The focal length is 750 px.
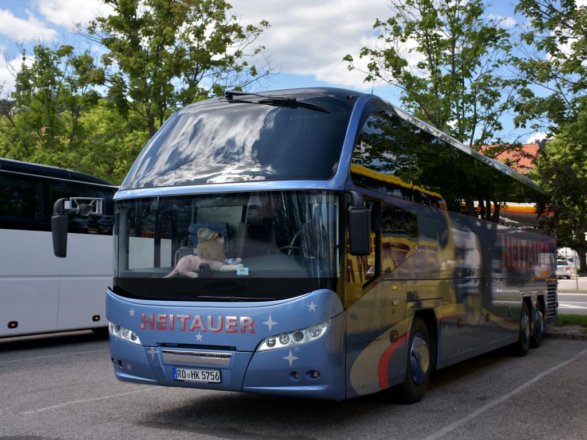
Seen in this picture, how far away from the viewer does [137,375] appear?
293 inches

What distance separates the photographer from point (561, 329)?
17898 millimetres

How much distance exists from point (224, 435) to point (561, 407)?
4098 millimetres

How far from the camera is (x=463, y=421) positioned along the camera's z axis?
306 inches

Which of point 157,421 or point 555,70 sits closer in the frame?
point 157,421

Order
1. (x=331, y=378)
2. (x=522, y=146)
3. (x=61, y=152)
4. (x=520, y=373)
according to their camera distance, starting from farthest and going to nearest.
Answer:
(x=61, y=152), (x=522, y=146), (x=520, y=373), (x=331, y=378)

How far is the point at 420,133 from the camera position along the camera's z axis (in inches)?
395

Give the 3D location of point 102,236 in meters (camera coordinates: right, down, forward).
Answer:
(-4.12, 0.35, 16.13)

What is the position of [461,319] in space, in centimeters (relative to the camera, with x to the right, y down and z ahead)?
(234, 140, 1055)

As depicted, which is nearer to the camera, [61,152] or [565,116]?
[565,116]

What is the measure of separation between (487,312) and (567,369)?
62.9 inches

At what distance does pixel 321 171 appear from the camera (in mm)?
7239

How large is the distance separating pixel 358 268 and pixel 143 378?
7.84 feet

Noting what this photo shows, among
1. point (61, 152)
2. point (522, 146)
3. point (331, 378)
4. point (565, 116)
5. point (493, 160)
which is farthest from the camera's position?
point (61, 152)

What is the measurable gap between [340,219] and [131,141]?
2904cm

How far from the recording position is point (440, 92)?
21898 mm

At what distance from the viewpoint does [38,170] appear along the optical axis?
14891mm

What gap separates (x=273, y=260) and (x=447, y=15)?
17.0m

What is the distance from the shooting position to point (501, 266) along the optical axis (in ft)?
42.8

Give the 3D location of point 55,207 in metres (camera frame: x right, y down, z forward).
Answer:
(-2.64, -0.14, 8.30)

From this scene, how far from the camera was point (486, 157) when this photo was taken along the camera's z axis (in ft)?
44.4

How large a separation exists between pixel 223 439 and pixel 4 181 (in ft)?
29.3

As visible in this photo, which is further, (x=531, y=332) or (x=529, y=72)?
(x=529, y=72)
